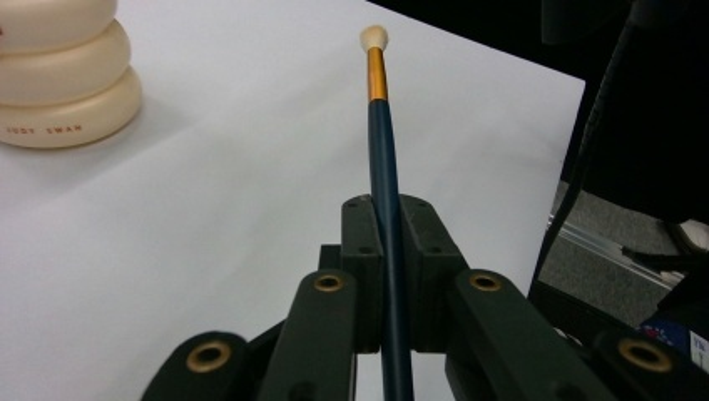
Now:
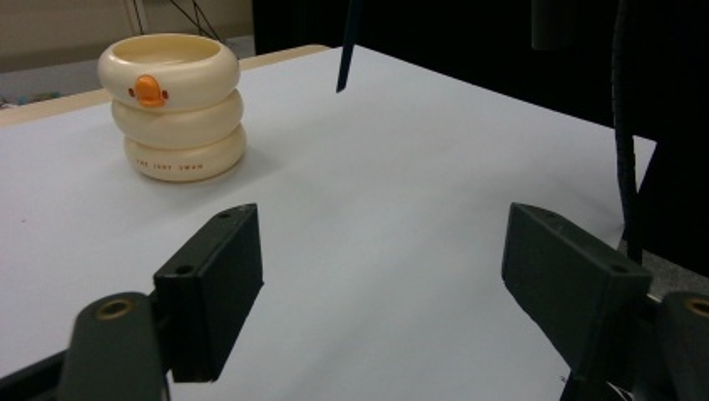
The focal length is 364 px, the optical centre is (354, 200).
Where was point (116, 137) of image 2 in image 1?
out of view
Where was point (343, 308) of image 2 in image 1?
[279, 293]
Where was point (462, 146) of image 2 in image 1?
[401, 89]
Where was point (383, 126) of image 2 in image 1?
[313, 67]
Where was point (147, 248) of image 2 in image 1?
[12, 243]
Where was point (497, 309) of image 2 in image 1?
hidden
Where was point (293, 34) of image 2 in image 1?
out of view
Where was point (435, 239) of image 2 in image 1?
hidden
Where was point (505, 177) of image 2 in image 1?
[447, 124]
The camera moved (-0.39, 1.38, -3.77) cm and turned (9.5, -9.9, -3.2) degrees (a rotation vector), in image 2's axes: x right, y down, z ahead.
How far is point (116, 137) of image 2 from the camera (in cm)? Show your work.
Match in image 1: out of view, so can't triangulate
Estimated depth ≈ 35.8 cm
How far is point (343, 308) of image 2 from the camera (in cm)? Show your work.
Match in image 1: (279, 293)
Lens distortion: small
Without the rotation = (279, 293) rotated by (-9.5, 9.9, 3.2) degrees = (334, 355)
Shift in y = 355 - 308 = 47 px
Pixels from centre = 355 - 200 = 155 px
Depth = (focal length × move down - pixels from centre × move ahead) / shift = (364 × 1.38 - 155 × (-3.77)) / 47 = (502.32 - (-584.35)) / 47 = 1086.67 / 47 = 23.1 cm
